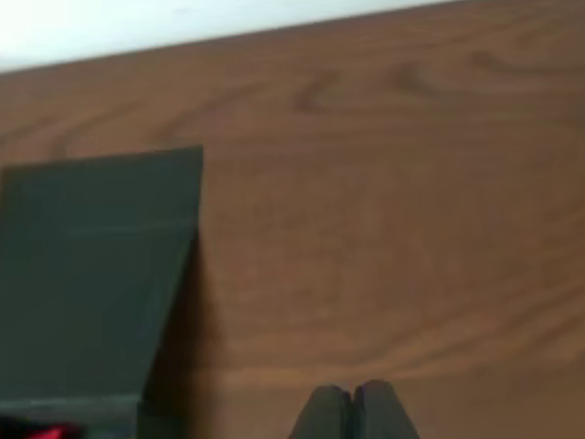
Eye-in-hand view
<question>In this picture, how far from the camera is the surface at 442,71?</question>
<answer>644 mm</answer>
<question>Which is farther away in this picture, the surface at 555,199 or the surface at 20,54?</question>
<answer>the surface at 20,54</answer>
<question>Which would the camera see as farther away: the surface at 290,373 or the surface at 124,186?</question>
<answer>the surface at 124,186</answer>
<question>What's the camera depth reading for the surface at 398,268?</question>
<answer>574 mm</answer>
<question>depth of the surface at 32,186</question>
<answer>687 mm</answer>
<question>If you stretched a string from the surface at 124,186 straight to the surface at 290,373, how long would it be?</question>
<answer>236 mm</answer>
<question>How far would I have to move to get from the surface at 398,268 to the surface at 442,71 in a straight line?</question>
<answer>195 mm</answer>
